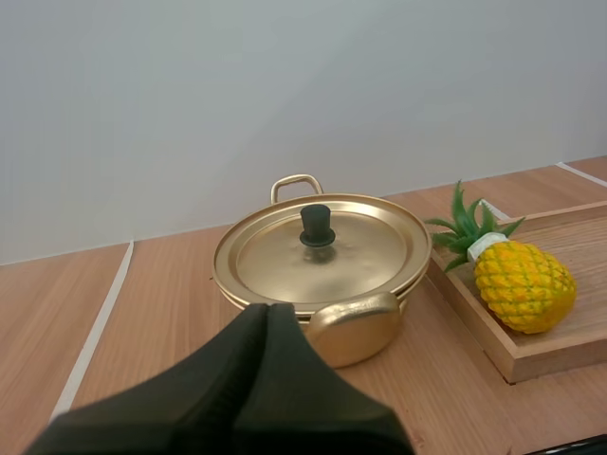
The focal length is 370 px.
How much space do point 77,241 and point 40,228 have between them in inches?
1.71

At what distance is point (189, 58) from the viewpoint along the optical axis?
0.394 meters

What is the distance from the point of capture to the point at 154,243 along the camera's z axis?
0.475 meters

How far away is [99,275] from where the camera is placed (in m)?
0.425

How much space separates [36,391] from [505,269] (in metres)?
0.370

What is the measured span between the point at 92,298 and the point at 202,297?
126mm

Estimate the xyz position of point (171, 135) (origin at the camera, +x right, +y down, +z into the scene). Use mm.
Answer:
(-163, -107, 430)

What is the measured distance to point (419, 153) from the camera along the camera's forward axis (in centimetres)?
49.9

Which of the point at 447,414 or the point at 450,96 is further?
the point at 450,96

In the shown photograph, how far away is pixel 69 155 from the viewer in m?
0.422

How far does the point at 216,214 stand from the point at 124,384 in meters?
0.248

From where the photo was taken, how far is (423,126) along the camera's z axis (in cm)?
48.1

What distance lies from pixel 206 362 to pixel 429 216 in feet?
1.364

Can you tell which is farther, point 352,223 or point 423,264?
point 352,223

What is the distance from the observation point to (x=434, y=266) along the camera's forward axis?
0.337 metres

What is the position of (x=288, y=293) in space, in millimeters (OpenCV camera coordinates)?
(-14, 45, 248)

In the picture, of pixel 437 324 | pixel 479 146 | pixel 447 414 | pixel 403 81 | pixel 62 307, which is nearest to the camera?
pixel 447 414

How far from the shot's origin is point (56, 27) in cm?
36.0

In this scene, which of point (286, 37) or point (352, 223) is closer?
point (352, 223)

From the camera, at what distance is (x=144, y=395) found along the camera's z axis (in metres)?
0.061

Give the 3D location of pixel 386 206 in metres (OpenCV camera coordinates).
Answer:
(0.069, -0.018, 0.333)

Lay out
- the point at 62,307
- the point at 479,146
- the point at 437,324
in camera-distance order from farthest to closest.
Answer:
the point at 479,146 → the point at 62,307 → the point at 437,324

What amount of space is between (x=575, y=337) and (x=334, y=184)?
321 mm
